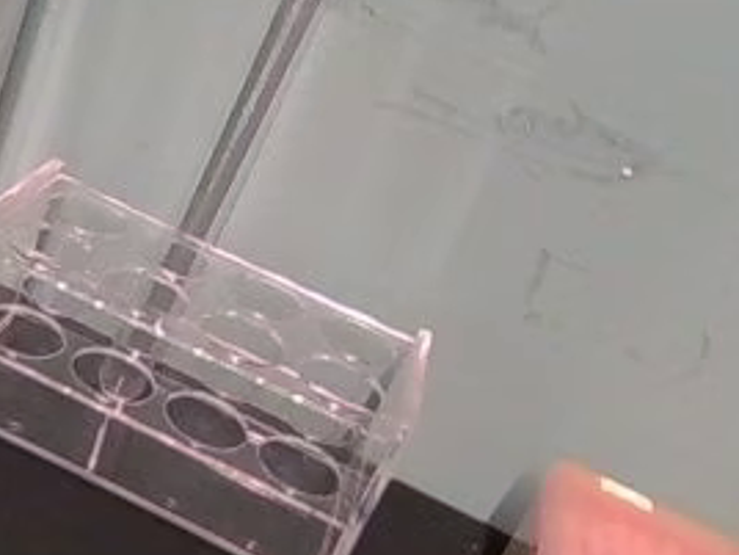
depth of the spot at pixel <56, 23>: 16 in
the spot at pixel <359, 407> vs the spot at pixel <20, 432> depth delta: 3 in
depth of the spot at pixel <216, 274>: 17 in
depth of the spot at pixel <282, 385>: 17 in
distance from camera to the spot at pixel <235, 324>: 17 in
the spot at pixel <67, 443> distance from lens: 14 in
